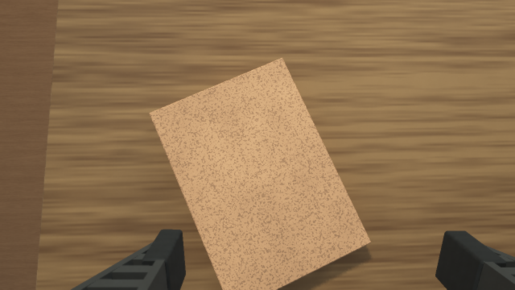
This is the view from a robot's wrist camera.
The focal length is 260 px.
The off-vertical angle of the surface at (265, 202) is 90°.
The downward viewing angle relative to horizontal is 83°.
